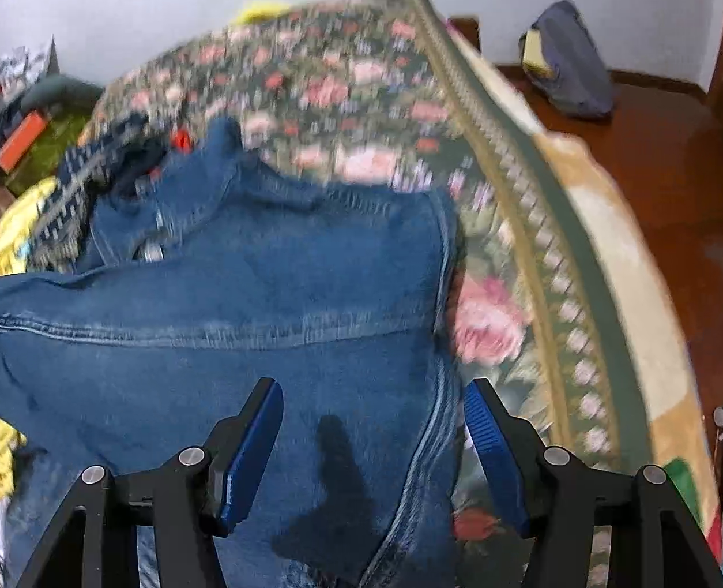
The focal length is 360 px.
Which has the larger distance to the camera, pixel x=346, y=312 or pixel x=534, y=69?
=> pixel x=534, y=69
What's the camera depth reading for pixel x=437, y=363, in millimetres? Digits only.
=> 165
checking depth order, pixel x=110, y=227 or pixel x=587, y=137 nearer the camera?
=> pixel x=110, y=227
Which is farther away in this picture, pixel x=491, y=13 or pixel x=306, y=495?
=> pixel x=491, y=13
